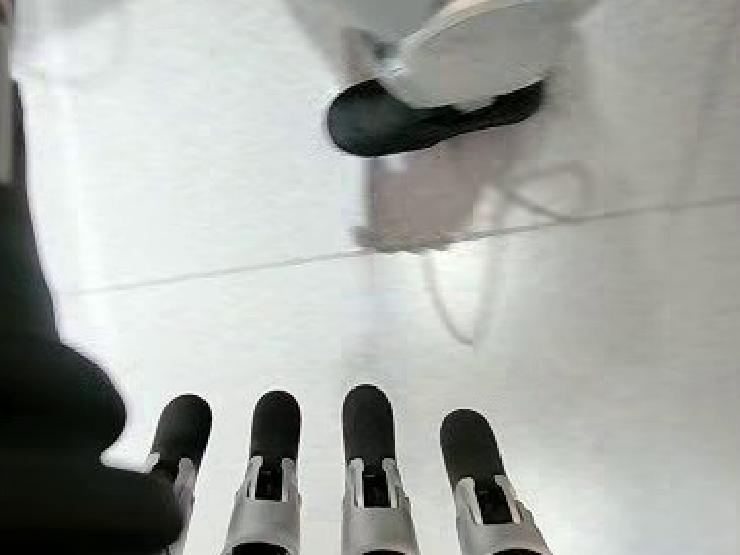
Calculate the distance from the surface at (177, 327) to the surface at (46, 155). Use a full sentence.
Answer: The straight-line distance between the surface at (177, 327) and the surface at (46, 155) is 220 millimetres.
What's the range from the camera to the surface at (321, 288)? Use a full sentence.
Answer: Along the camera's viewing axis, the surface at (321, 288) is 608 millimetres out.
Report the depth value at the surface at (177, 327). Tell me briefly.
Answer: The camera depth at the surface at (177, 327) is 626 millimetres.
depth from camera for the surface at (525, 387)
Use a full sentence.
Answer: The distance from the camera to the surface at (525, 387) is 596 millimetres.
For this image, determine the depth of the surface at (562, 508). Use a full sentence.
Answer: The camera's distance to the surface at (562, 508) comes out to 603 millimetres.
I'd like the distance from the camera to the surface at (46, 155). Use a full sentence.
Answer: The distance between the lens and the surface at (46, 155) is 625 millimetres.
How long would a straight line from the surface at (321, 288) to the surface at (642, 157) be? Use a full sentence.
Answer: The 3D distance between the surface at (321, 288) and the surface at (642, 157) comes to 292 millimetres.
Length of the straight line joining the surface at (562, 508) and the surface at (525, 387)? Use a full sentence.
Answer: The surface at (562, 508) and the surface at (525, 387) are 113 millimetres apart.
